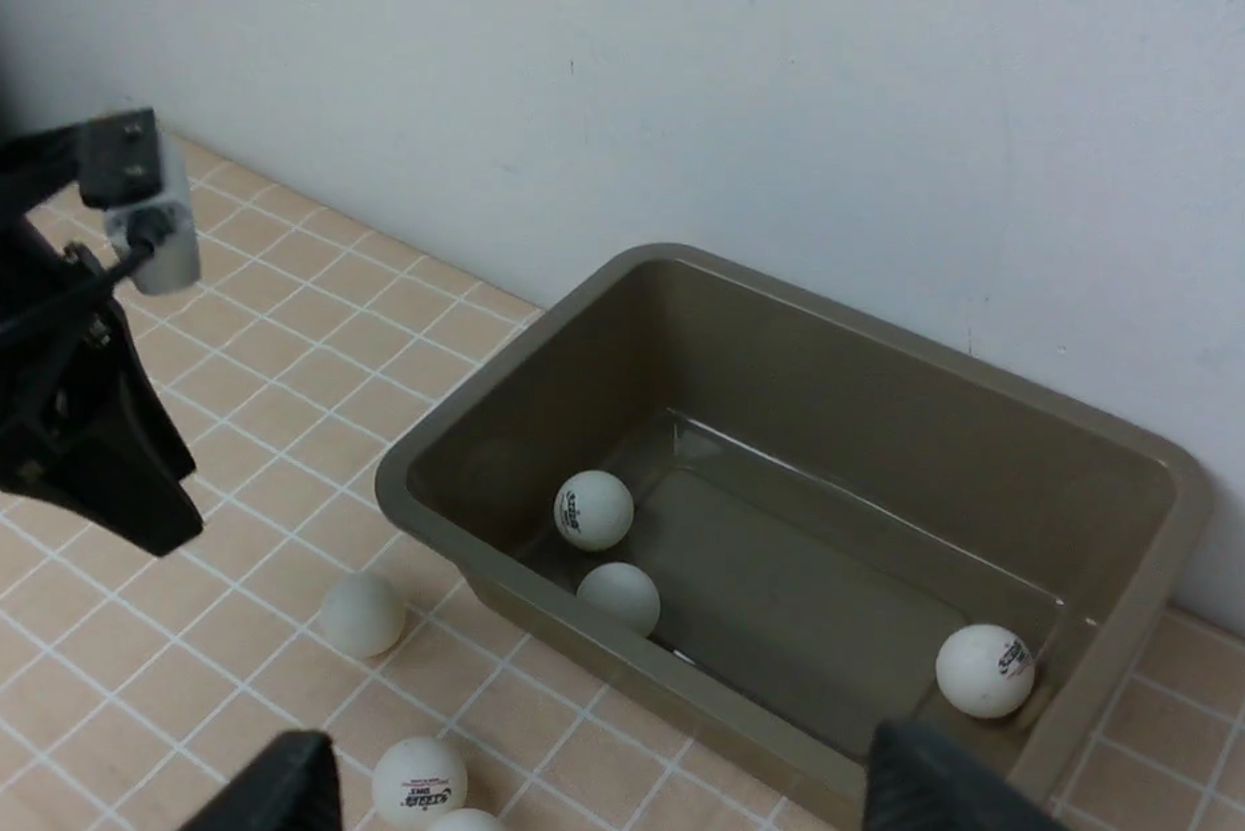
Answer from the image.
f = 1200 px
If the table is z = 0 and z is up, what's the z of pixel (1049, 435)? Its height is 8.1 centimetres.
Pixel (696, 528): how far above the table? It's 0.0 centimetres up.
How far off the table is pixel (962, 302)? Its height is 11.7 centimetres.
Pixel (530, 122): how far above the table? Its height is 12.3 centimetres.
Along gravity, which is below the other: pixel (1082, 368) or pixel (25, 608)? It's pixel (25, 608).
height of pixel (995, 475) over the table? Its height is 4.9 centimetres.
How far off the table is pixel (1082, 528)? It's 4.3 centimetres up.
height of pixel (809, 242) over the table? Its height is 11.6 centimetres.
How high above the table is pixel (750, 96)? It's 18.2 centimetres up.
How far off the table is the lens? The camera is at 47.7 centimetres.
